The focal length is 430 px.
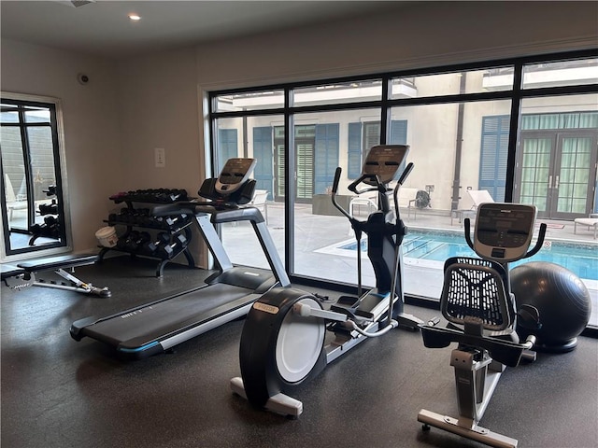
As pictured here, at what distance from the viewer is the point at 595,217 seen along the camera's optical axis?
3514 millimetres

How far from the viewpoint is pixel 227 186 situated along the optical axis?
3840 millimetres

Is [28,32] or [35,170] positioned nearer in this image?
[28,32]

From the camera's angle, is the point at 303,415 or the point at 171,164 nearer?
the point at 303,415

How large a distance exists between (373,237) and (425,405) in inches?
51.1

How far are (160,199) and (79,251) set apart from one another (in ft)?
5.51

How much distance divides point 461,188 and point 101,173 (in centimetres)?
487

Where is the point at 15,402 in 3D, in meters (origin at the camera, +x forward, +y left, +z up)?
(2.57, 1.69, -1.06)

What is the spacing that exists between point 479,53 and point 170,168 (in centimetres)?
399

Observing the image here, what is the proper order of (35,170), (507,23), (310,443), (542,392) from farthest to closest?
(35,170), (507,23), (542,392), (310,443)

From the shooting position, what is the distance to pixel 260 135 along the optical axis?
5.24 metres

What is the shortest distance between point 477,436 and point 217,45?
15.4 ft

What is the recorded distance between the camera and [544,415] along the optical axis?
246 centimetres

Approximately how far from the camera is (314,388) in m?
2.74

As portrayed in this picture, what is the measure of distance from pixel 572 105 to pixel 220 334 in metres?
3.39

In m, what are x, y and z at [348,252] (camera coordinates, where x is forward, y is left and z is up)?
(5.18, -0.60, -0.34)

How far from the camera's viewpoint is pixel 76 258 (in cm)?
428

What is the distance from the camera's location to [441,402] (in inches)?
102

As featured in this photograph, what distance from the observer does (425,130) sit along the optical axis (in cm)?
423

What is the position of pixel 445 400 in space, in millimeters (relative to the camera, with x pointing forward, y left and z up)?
(2604, -880, -1066)

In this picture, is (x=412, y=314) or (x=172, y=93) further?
(x=172, y=93)

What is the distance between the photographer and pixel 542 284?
3.13m

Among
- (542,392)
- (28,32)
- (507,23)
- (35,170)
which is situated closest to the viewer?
(542,392)
